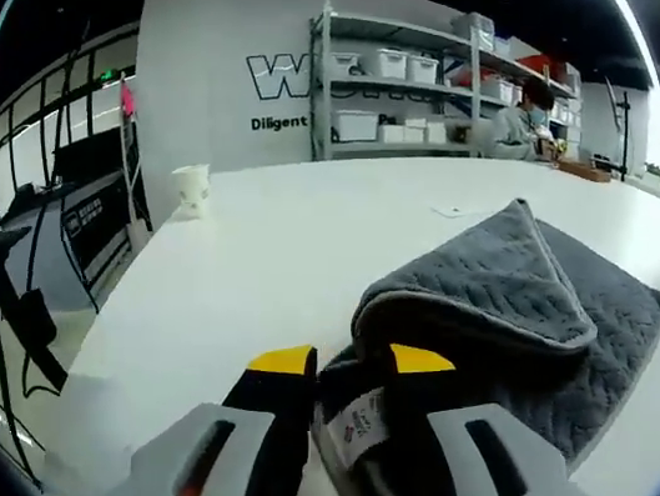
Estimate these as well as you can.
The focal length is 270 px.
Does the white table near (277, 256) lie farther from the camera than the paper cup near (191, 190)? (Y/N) N.
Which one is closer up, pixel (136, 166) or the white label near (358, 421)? The white label near (358, 421), I think.
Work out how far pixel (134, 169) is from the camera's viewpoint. Its depth is about 1781 millimetres.
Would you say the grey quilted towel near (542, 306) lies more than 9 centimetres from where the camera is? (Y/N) Y.
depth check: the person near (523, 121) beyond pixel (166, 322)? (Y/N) Y.
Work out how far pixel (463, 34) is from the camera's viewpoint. It's 1877 millimetres away.
